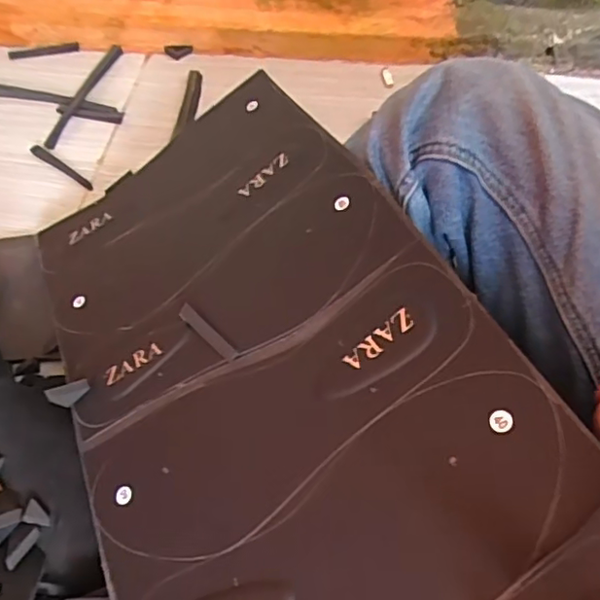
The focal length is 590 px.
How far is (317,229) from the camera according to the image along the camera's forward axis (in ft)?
1.299

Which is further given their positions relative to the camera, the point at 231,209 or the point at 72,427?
the point at 231,209

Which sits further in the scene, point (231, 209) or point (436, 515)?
point (231, 209)

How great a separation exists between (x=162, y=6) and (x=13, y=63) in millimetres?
198

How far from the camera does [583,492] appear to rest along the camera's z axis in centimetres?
24.6

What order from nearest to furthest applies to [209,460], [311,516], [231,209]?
1. [311,516]
2. [209,460]
3. [231,209]

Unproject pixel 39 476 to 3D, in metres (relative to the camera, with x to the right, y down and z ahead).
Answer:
(-0.175, 0.119, 0.394)

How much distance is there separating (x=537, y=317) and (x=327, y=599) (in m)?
0.218

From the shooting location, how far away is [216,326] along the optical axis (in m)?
0.391

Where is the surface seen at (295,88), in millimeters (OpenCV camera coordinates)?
(-6, -248, 697)

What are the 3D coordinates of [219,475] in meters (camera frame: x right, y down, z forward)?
(-0.047, 0.102, 0.343)

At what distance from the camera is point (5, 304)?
53.6cm

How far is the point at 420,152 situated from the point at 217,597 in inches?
11.36

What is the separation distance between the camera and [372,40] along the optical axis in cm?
69.4

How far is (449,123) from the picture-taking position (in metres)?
0.371

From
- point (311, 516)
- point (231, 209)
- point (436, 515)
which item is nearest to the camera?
point (436, 515)

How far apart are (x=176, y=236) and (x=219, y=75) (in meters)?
0.321

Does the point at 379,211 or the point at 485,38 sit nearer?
the point at 379,211

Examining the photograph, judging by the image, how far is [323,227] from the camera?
395 mm

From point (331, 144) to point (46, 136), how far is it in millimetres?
381

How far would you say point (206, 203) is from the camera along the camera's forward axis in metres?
0.469

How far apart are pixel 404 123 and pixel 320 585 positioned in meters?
0.277

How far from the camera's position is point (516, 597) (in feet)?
0.809
